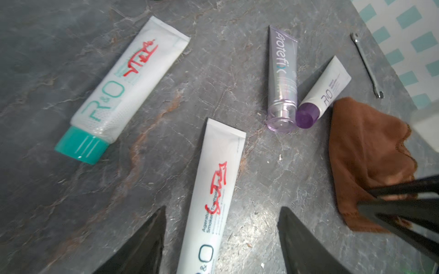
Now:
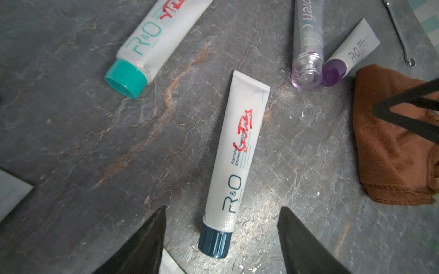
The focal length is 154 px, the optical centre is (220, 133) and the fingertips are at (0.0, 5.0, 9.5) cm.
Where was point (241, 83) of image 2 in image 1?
[215, 133]
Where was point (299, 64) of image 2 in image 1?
[274, 109]
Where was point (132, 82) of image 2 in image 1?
[89, 150]
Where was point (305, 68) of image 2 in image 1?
[279, 115]
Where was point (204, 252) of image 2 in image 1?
out of view
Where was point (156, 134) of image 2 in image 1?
[120, 198]
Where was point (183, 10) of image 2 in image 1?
[151, 63]
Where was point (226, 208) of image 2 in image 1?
out of view
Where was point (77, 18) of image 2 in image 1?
[30, 74]
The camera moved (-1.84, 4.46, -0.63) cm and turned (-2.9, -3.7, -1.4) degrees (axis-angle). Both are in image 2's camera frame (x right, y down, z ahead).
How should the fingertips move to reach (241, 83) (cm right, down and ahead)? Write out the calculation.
Match in image 1: (215, 133)
Lens distortion: small, but non-square pixels can throw off triangulation
Depth by eye ≈ 17.6 cm
Right of the camera ≈ 2.5 cm
Down from the camera ≈ -5.4 cm
Offset = (right, down, depth) − fingertips = (2.5, -5.4, 17.6) − (0.0, 5.0, 9.5) = (2.5, -10.4, 8.1) cm
Between the fingers? no
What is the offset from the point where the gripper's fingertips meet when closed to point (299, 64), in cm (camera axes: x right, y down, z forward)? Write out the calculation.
Match in image 1: (274, 109)
Lens distortion: small
Corrected for the turn = (274, 109) rotated by (2.9, 3.7, 1.4) degrees = (287, 102)
Shift in y = 102 − 64 = 38 px
Pixels from centre = 102 − 133 = -31 px
Depth = (focal length × move down − pixels from centre × move ahead) / shift = (154 × 4.46 − (-31) × (-0.63)) / 38 = (686.84 − 19.53) / 38 = 667.31 / 38 = 17.6 cm
Right of the camera ≈ 9.1 cm
Down from the camera ≈ -7.5 cm
Offset = (right, down, depth) − fingertips = (9.1, -7.5, 17.6) − (0.0, 5.0, 9.5) = (9.1, -12.5, 8.1) cm
Between the fingers? no
